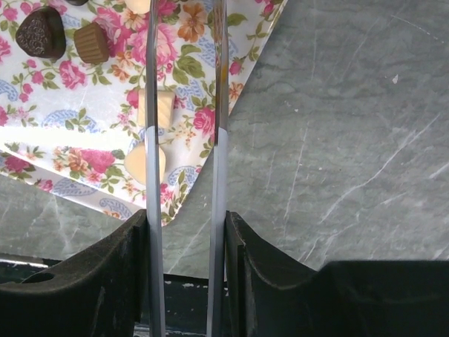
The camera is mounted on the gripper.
forward reach from fingertips to the flowered tray located at (27,115) = 0.11 m.
left/right shift for the flowered tray located at (27,115) = Left: 0.13 m.
